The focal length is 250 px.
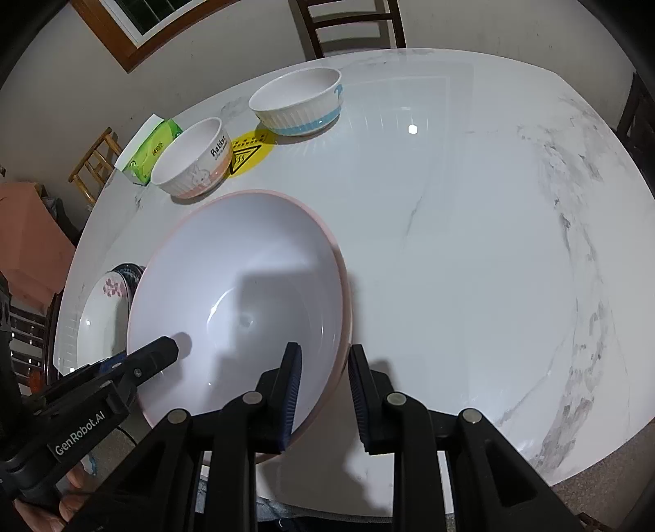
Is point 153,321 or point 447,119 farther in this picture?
point 447,119

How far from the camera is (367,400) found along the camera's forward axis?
0.253ft

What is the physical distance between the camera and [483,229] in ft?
0.572

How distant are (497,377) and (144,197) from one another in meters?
0.546

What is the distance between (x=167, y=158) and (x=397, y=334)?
1.155 feet

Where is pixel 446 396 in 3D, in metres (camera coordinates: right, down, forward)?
(0.083, 0.077, 0.143)

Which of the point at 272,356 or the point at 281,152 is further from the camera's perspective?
the point at 281,152

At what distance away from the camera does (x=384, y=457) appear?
13.9 cm

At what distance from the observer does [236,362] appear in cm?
17.4

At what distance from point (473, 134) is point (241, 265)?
0.280m

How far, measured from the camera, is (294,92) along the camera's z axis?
0.267 m

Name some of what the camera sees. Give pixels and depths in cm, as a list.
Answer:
- large pink-rimmed white bowl [237, 307]: 18.4 cm
- green tissue pack [150, 147]: 33.6 cm
- white marble table [470, 245]: 17.4 cm
- yellow warning sticker [247, 151]: 29.5 cm

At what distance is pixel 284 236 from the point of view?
161 millimetres

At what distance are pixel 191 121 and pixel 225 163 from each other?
0.332 m

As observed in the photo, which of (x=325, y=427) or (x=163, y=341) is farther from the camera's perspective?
(x=325, y=427)

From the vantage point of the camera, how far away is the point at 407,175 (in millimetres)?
212

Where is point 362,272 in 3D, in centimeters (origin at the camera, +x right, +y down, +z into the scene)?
(3.0, -0.8, 19.1)

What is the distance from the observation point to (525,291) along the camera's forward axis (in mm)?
148
